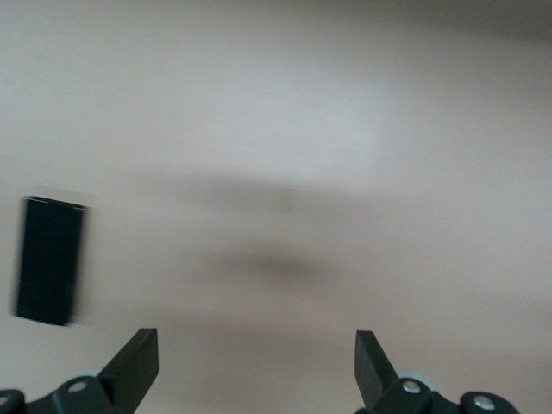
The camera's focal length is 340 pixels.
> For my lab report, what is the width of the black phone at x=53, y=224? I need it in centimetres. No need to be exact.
Approximately 7cm
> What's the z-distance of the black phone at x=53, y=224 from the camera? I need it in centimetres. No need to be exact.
Approximately 41cm
